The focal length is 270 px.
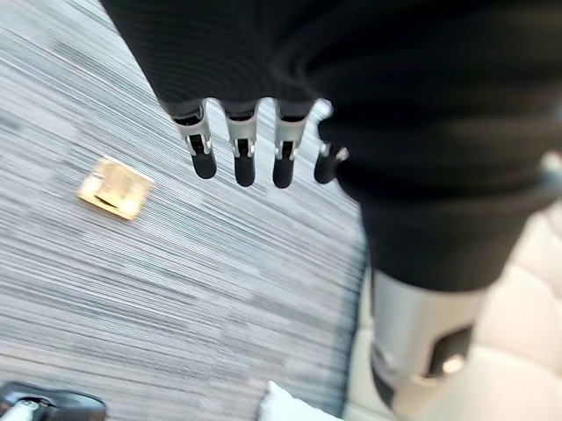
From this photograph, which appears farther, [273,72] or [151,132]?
[151,132]

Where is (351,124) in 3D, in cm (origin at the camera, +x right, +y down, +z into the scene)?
(1.4, -2.2, 6.0)

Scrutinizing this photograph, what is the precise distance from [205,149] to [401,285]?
0.134 m

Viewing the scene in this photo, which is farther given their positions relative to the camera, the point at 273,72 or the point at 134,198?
the point at 134,198

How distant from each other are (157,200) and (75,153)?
167 mm

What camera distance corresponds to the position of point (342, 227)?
886mm

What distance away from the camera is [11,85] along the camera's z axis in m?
0.497

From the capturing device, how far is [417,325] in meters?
0.071

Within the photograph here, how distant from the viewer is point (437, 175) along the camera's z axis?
0.174ft

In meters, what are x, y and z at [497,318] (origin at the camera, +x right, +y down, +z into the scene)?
(0.437, 0.193, 0.570)

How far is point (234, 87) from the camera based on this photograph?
8.6 centimetres

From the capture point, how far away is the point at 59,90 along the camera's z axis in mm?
534

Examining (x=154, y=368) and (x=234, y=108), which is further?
(x=154, y=368)

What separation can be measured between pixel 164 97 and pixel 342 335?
0.841 meters

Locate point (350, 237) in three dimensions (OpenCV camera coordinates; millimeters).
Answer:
(211, 37, 899)

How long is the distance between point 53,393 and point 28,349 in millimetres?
85

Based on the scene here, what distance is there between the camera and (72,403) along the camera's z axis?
0.472m

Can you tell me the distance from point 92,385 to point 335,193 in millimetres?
755

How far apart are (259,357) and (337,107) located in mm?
712

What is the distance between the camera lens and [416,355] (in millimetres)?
77

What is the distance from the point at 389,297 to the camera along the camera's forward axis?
73 mm

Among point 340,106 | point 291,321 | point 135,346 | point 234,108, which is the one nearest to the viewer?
point 340,106

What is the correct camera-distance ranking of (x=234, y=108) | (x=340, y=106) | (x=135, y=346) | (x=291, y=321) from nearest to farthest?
(x=340, y=106), (x=234, y=108), (x=135, y=346), (x=291, y=321)
